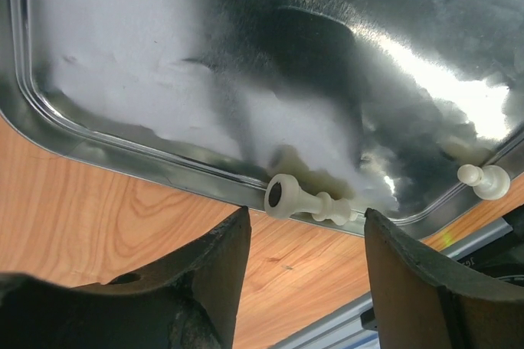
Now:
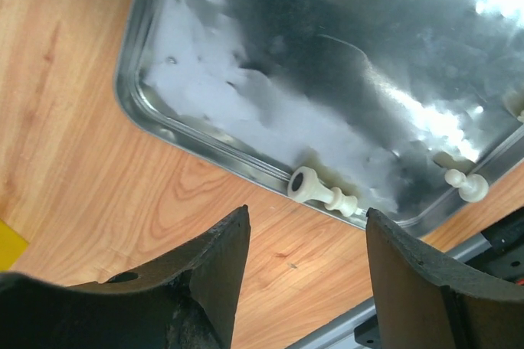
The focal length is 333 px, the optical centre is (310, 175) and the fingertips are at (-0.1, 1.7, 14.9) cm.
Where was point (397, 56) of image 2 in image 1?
[396, 27]
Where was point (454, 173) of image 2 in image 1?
[469, 169]
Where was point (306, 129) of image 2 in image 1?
[278, 131]
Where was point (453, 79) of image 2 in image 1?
[473, 55]
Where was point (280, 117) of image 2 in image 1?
[242, 120]
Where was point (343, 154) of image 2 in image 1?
[330, 155]
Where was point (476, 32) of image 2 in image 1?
out of view
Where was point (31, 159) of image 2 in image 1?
out of view
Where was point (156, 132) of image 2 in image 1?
[76, 154]
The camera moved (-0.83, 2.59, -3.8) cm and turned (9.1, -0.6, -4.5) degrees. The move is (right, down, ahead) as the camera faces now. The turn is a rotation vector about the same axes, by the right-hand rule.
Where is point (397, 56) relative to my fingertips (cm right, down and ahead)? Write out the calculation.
Same point in image 1: (396, 27)
Lens distortion: small
Without the rotation = (396, 27) rotated by (-9.1, 0.6, 4.5) degrees = (404, 93)
Disparity in y = 93 − 56 = 37 px
Pixels from centre = 93 − 175 = -82 px
Depth = (focal length × move down − pixels from centre × move ahead) ÷ disparity = (333 × 2.59 − (-82) × (-3.8)) ÷ 37 = (862.47 − 311.6) ÷ 37 = 550.87 ÷ 37 = 14.9 cm
Right of the camera = (x − centre x) × depth ÷ focal length = (397 − 310) × 14.9 ÷ 333 = 3.9 cm
Down from the camera = (y − centre y) × depth ÷ focal length = (56 − 175) × 14.9 ÷ 333 = -5.3 cm
Offset = (right, down, depth) − fingertips = (3.9, -5.3, 14.9) − (-0.1, 1.7, 14.9) = (4.0, -7.0, 0.0) cm
Between the fingers? no
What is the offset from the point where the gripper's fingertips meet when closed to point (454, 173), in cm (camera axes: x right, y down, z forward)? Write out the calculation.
Same point in image 1: (469, 169)
Lens distortion: small
Without the rotation = (469, 169) rotated by (-9.1, 0.6, 4.5) degrees = (473, 235)
Disparity in y = 235 − 173 = 62 px
Pixels from centre = 235 − 175 = 60 px
Depth = (focal length × move down − pixels from centre × move ahead) ÷ disparity = (333 × 2.59 − 60 × (-3.8)) ÷ 62 = (862.47 − (-228)) ÷ 62 = 1090.47 ÷ 62 = 17.6 cm
Right of the camera = (x − centre x) × depth ÷ focal length = (454 − 310) × 17.6 ÷ 333 = 7.6 cm
Down from the camera = (y − centre y) × depth ÷ focal length = (173 − 175) × 17.6 ÷ 333 = -0.1 cm
Offset = (right, down, depth) − fingertips = (7.6, -0.1, 17.6) − (-0.1, 1.7, 14.9) = (7.7, -1.8, 2.7) cm
Between the fingers? no
